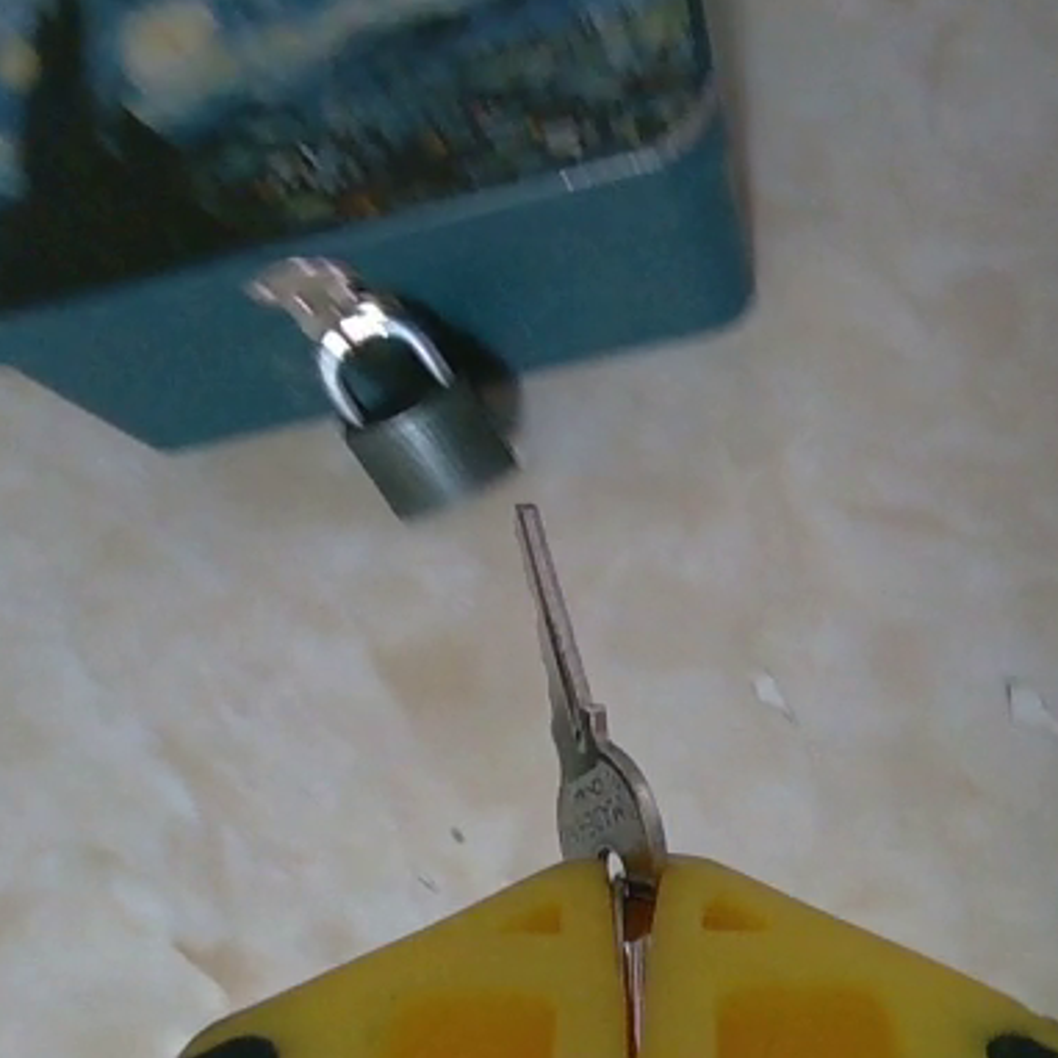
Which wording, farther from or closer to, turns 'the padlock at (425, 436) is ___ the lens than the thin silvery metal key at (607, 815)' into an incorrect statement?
Closer to

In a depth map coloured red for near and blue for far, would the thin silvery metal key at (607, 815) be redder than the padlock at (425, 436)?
Yes

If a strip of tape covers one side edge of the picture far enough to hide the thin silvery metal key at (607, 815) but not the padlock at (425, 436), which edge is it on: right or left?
Right

